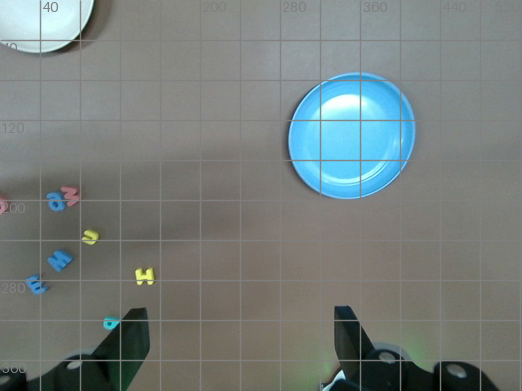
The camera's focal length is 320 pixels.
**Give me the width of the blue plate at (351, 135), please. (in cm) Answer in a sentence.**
It's about 20.0 centimeters across.

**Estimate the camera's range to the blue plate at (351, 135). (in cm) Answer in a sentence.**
It's roughly 51.3 centimeters from the lens.

